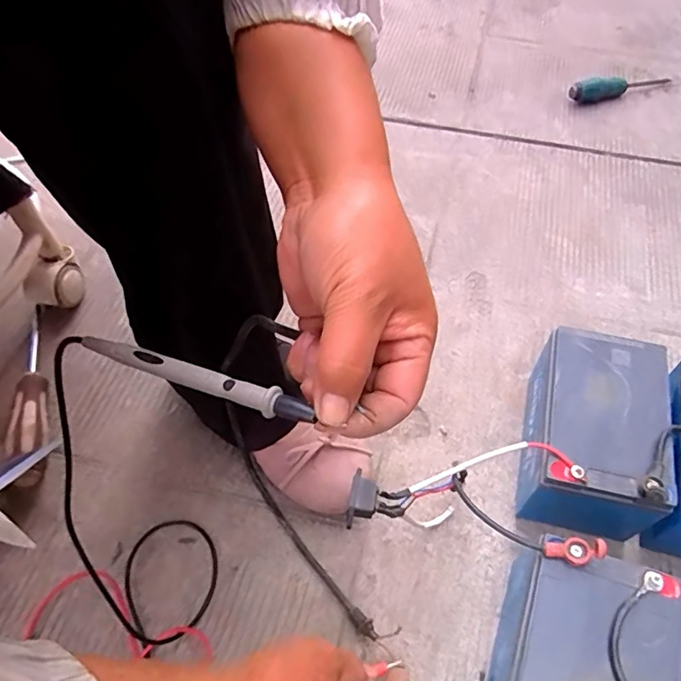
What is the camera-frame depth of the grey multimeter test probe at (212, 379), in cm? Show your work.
Edges: (83, 346), (314, 413)
Real size parallel to the image plane ~ 11.3 cm
Apparent size = sqrt((314 - 83)**2 + (413 - 346)**2) = 241 px
Focal length ~ 540 px
Distance from the camera = focal length * real size / apparent size = 540 * 11.3 / 241 = 25.3 cm
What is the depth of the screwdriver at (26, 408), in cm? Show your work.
Edges: (39, 308), (19, 487)
Real size parallel to the image plane ~ 17.5 cm
Apparent size = sqrt((39 - 19)**2 + (487 - 308)**2) = 180 px
Distance from the camera = focal length * real size / apparent size = 540 * 17.5 / 180 = 52.5 cm
